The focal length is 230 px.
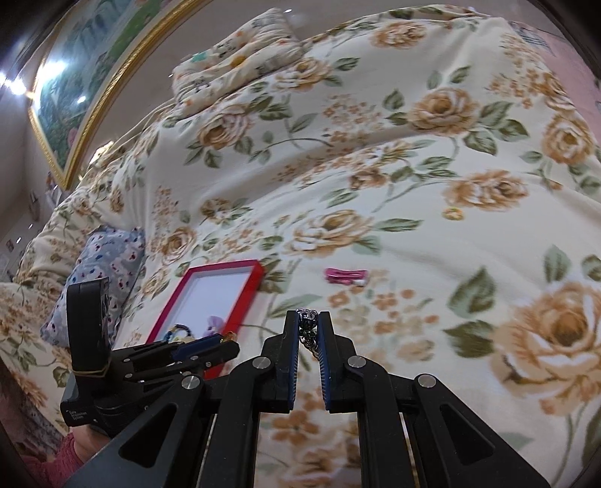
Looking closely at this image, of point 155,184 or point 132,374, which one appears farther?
point 155,184

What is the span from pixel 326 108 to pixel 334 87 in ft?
0.207

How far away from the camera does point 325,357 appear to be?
3.24 inches

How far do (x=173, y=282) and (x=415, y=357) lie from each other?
615 mm

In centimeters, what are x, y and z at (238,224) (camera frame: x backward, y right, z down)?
(-59.9, -17.7, -8.8)

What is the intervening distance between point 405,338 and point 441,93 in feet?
1.782

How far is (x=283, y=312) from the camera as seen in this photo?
0.313 metres

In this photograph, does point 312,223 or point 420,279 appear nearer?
point 420,279

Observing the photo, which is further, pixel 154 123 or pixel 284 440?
pixel 154 123

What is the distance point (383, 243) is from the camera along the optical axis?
0.301 metres

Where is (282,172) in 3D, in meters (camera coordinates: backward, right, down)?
(-0.575, -0.058, -0.221)

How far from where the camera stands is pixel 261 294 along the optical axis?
1.197 feet

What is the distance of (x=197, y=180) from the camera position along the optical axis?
612 mm

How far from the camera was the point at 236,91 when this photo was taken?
0.523 meters

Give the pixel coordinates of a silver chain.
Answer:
[307, 329]

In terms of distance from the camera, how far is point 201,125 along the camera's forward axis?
543 mm

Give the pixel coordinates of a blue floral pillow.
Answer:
(101, 262)

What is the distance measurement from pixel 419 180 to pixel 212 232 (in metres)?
0.553

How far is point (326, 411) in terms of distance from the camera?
0.585 feet
